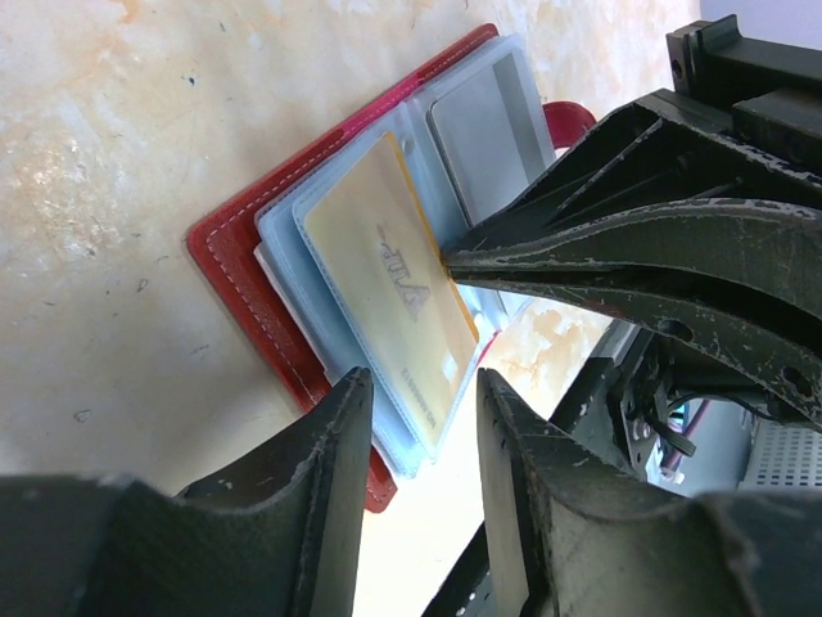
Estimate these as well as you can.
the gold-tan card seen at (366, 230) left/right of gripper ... left
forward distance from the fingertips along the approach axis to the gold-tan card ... 1.4 inches
